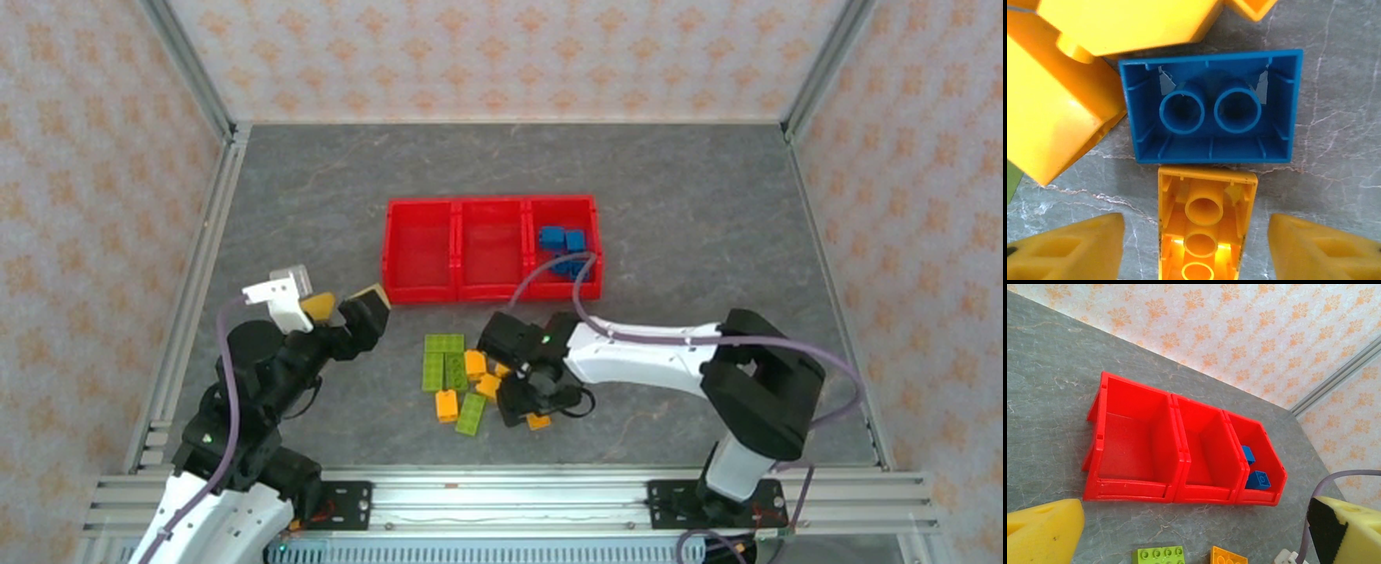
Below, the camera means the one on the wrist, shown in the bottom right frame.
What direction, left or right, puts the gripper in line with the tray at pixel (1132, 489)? Left
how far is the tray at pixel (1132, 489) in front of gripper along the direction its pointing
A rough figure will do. 6 inches
